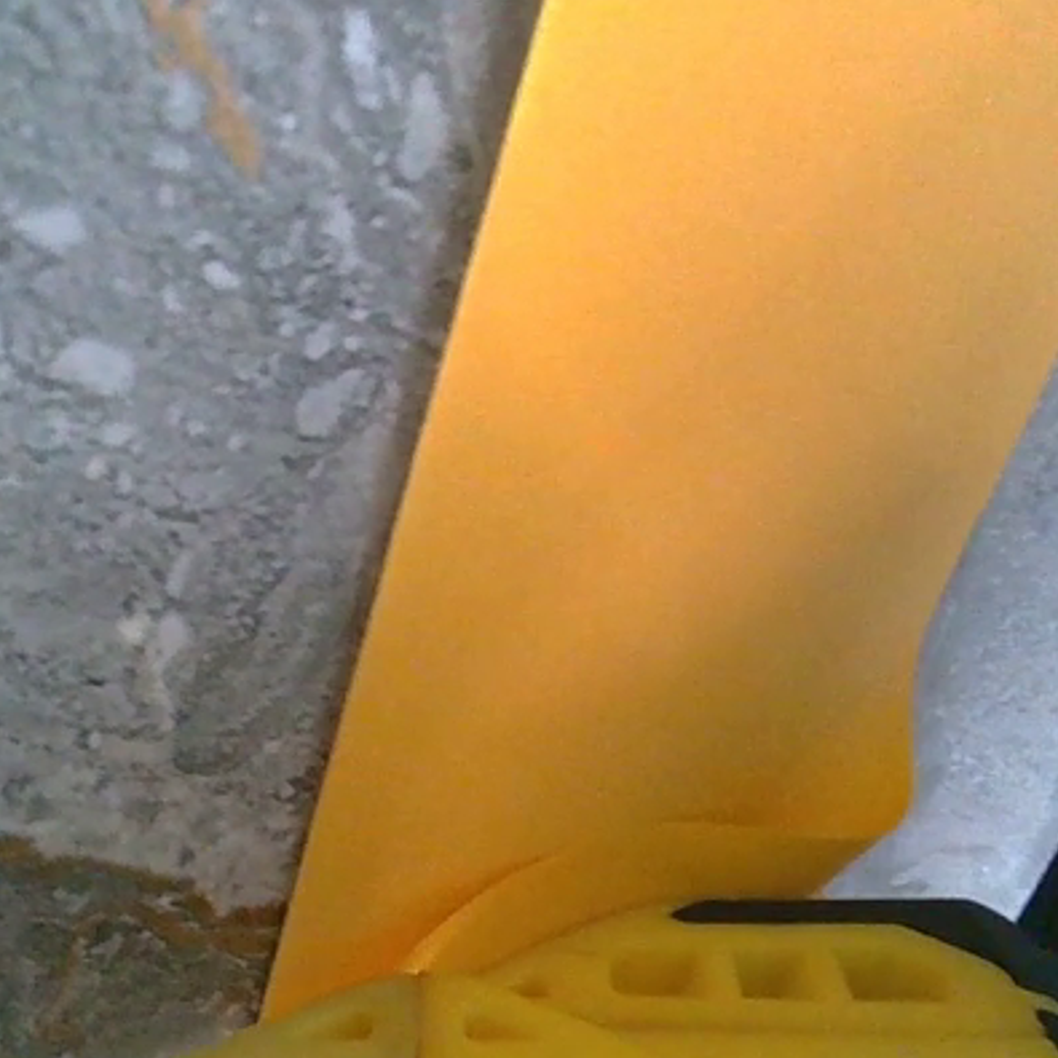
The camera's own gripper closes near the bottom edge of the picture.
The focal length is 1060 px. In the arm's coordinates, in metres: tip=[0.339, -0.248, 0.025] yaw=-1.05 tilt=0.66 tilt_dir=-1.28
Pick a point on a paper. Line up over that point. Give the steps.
Paper: pixel (762, 478)
Where the gripper would land: (355, 972)
Gap right in the image ≈ 0.047 m
Gap up in the image ≈ 0.038 m
Image right, in the arm's axes = (cos(yaw), sin(yaw)) = (cos(-1.05), sin(-1.05)) = (0.498, -0.867)
Image up, in the arm's axes = (-sin(yaw), cos(yaw)) = (0.867, 0.498)
Move = gap right × image right + gap up × image up = 0.047 × (0.498, -0.867) + 0.038 × (0.867, 0.498) = (0.056, -0.022) m
Target = tip + move = (0.339, -0.248) + (0.056, -0.022) = (0.395, -0.270) m
Length of the move = √(0.056² + (-0.022)²) = 0.060 m
Lined up already (within 0.02 m)? 0.060 ≥ 0.02, so no
